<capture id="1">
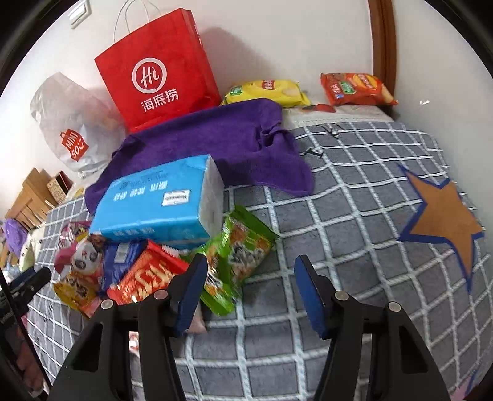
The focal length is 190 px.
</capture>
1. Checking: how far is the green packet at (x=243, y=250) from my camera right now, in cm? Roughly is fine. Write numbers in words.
Fourteen centimetres
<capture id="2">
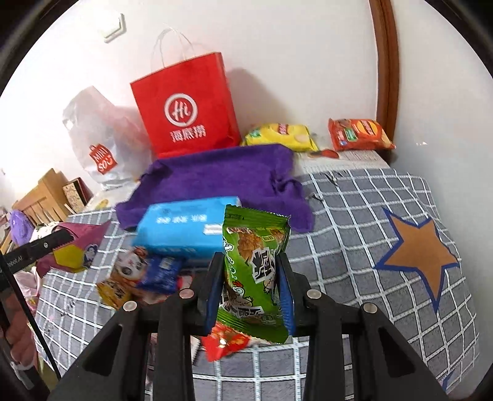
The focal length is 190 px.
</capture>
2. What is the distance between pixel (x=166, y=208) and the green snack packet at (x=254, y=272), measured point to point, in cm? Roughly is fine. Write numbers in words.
Twenty-two centimetres
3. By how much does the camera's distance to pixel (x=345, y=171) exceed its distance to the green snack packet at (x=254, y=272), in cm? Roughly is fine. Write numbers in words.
Twenty-six centimetres
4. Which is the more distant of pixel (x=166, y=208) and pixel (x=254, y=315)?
Pixel (x=166, y=208)
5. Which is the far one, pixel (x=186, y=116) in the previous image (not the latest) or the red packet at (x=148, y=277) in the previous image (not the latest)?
Pixel (x=186, y=116) in the previous image (not the latest)
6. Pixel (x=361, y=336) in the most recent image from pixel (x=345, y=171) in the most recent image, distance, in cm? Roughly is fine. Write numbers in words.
Thirty-six centimetres
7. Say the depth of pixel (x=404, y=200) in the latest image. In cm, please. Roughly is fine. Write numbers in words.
Twenty-eight centimetres
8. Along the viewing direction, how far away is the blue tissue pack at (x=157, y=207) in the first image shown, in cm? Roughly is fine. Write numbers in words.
Sixteen centimetres
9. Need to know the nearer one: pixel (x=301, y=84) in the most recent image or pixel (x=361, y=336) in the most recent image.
Pixel (x=361, y=336) in the most recent image
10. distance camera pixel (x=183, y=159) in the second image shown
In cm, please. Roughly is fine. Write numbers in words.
Forty-six centimetres
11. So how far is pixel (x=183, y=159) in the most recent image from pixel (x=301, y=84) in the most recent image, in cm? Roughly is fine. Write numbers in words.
Thirty-nine centimetres
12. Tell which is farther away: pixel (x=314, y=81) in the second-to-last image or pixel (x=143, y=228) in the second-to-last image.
Pixel (x=314, y=81) in the second-to-last image
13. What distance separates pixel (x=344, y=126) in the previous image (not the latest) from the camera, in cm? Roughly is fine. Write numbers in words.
Twenty-seven centimetres
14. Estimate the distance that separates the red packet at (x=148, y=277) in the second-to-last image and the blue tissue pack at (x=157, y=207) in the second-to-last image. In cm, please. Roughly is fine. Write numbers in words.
Six centimetres
